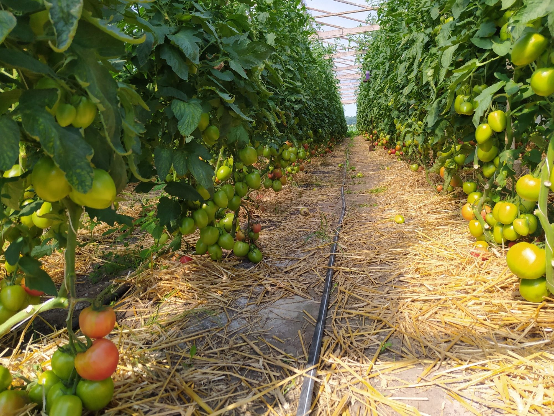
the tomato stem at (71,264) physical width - 13 mm
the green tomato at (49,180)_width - 58 mm
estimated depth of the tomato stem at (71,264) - 590 mm
